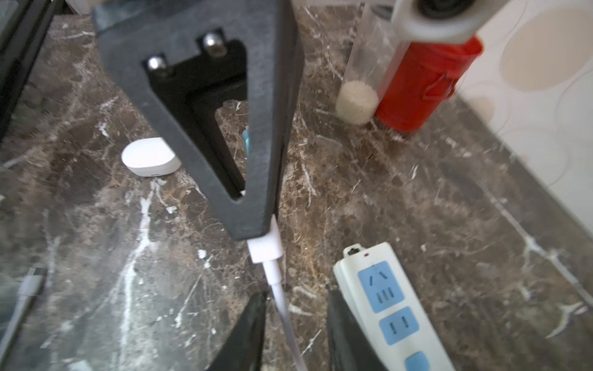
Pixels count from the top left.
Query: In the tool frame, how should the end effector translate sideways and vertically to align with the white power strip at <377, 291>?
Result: Right by 7.4 cm, down by 7.9 cm.
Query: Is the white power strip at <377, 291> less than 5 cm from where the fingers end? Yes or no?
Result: No.
